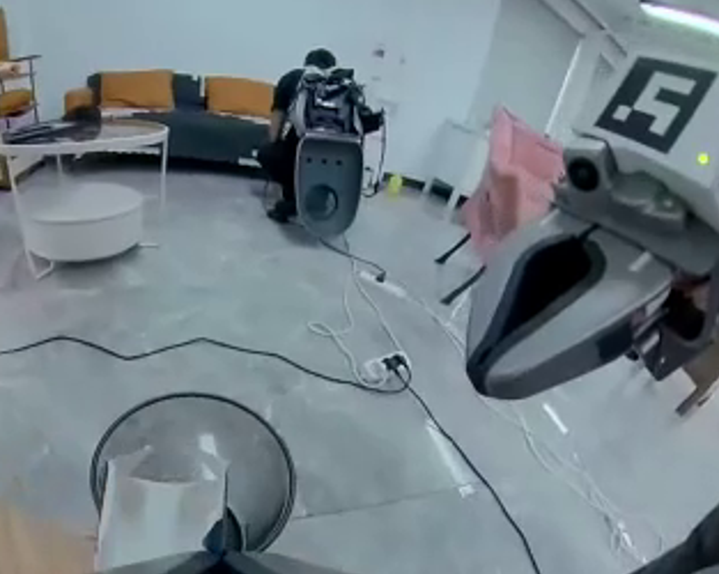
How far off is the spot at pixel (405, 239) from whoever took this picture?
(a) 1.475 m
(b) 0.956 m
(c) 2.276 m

(c)

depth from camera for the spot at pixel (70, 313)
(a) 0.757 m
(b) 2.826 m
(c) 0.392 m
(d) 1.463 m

(a)

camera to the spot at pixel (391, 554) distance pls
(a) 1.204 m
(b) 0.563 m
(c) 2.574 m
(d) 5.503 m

(b)

